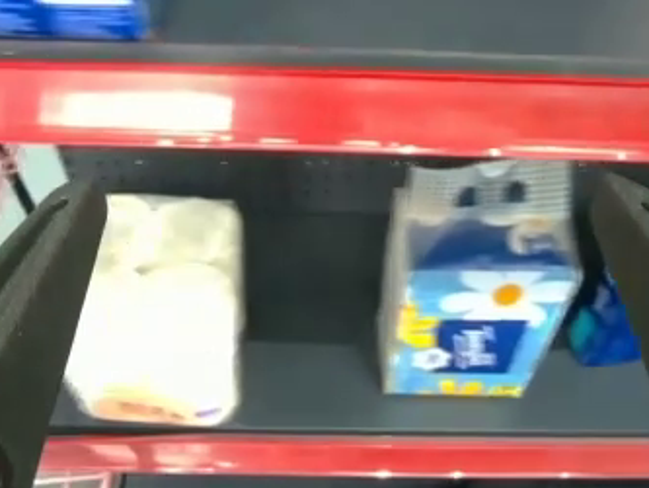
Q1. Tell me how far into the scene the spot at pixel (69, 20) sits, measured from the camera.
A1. Around 28.7 cm.

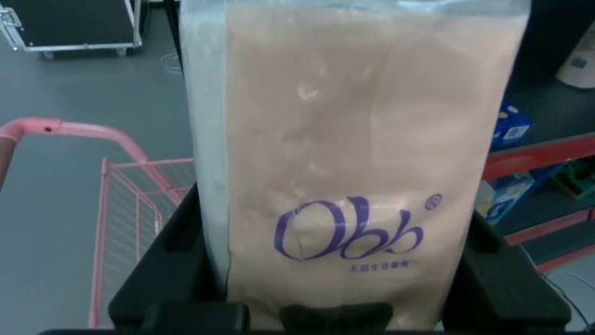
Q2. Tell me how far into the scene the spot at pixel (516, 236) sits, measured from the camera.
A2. Around 92.8 cm.

